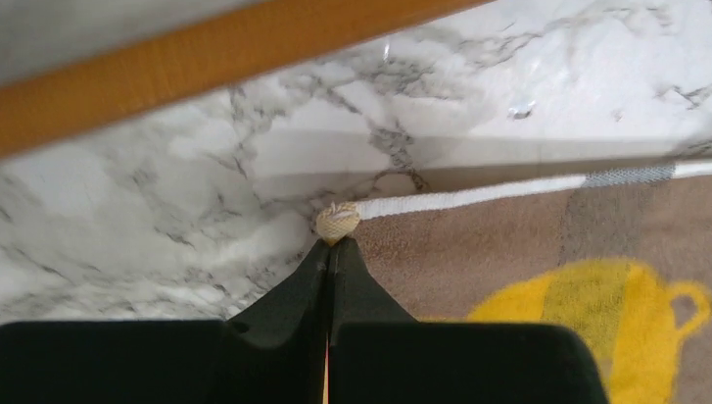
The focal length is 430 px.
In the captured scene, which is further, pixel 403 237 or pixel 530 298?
pixel 530 298

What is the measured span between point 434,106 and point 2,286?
19.7 centimetres

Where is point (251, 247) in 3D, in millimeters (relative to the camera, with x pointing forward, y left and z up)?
(187, 46, -20)

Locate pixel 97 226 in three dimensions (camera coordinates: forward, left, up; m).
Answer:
(0.175, 0.107, -0.010)

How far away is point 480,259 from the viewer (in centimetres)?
19.7

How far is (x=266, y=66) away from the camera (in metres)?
0.147

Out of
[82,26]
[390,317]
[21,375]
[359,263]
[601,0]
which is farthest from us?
[601,0]

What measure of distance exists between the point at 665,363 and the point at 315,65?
9.84 inches

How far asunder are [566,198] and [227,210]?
154 millimetres

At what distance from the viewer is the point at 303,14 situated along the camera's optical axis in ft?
0.470

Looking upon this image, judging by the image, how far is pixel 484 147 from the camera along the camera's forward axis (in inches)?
7.37

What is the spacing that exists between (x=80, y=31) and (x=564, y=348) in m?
0.180

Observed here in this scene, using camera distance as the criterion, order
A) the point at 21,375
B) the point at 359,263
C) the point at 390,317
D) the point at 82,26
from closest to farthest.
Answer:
the point at 21,375 → the point at 390,317 → the point at 359,263 → the point at 82,26

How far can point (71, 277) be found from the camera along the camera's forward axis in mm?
180

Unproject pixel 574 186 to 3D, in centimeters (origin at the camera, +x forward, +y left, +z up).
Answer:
(19.7, -10.2, 0.7)

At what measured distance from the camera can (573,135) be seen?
0.192 metres

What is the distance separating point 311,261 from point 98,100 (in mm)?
93

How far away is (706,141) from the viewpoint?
20.2 cm

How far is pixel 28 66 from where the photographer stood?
0.499 ft

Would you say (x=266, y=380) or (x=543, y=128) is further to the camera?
(x=543, y=128)

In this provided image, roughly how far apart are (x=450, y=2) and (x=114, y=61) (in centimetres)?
11.8

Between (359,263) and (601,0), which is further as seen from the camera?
(601,0)

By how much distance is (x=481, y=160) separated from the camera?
0.620 ft
